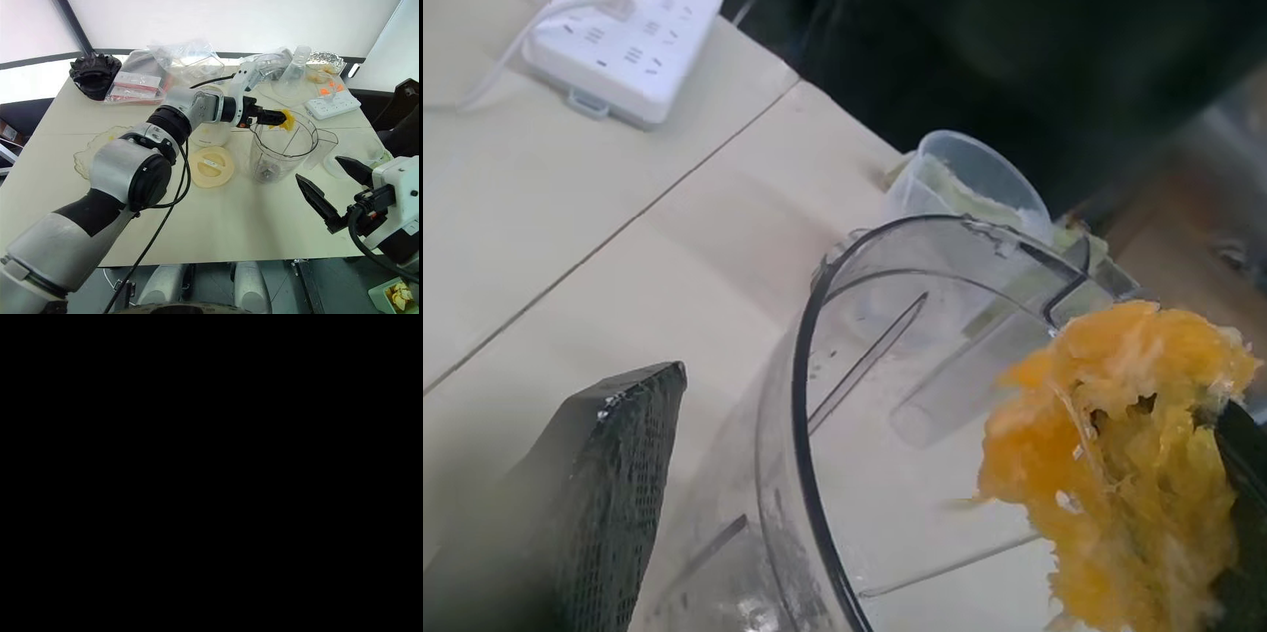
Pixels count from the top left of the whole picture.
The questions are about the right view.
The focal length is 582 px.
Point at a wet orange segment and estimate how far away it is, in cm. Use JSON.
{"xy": [1125, 482], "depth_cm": 8.8}
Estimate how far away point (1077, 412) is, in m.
0.098
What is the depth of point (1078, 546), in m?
0.093
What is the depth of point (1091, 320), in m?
0.105
